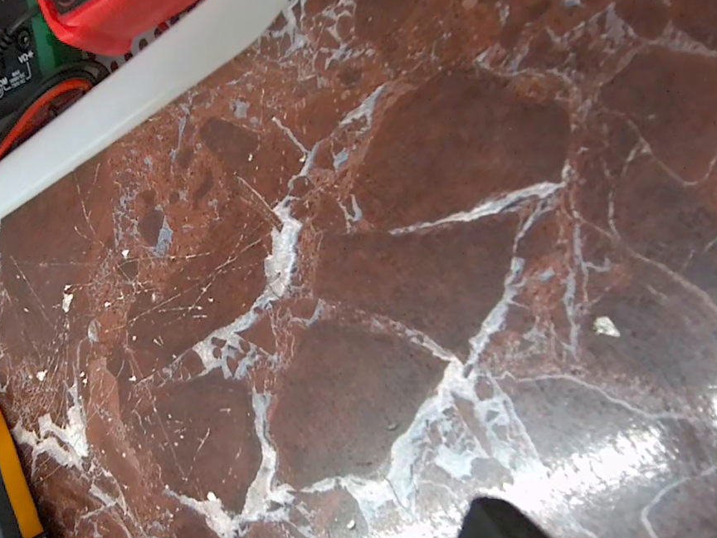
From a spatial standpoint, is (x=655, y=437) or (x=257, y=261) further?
(x=257, y=261)

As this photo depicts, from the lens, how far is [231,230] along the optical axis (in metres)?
0.244

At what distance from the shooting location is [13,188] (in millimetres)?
140

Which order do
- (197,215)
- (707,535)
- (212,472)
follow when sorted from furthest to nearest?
(212,472), (197,215), (707,535)

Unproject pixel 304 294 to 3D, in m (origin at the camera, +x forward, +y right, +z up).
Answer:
(0.241, -0.025, -0.010)

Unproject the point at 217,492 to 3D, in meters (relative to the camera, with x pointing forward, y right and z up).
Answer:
(0.278, -0.070, -0.101)

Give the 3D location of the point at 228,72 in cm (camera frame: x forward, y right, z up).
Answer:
(22.7, -5.5, 7.8)

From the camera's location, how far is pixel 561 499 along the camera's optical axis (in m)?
0.233

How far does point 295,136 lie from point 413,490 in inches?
5.55

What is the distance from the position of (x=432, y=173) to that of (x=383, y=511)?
0.133 metres

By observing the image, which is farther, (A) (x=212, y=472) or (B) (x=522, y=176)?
(A) (x=212, y=472)

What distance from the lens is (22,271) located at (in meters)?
0.285

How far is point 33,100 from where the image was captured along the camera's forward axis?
0.655ft

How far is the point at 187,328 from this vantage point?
0.860 ft

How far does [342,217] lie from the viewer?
0.229 meters

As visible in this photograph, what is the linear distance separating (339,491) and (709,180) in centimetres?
17.1

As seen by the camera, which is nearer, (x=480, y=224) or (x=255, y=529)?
(x=480, y=224)

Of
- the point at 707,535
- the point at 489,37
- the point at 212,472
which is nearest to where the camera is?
the point at 489,37

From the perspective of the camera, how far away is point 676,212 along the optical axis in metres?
0.202

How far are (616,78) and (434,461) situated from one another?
14.3cm

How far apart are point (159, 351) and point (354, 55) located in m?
0.161

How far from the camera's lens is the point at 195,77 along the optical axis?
4.75 inches

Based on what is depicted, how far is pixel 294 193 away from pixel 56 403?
190 millimetres
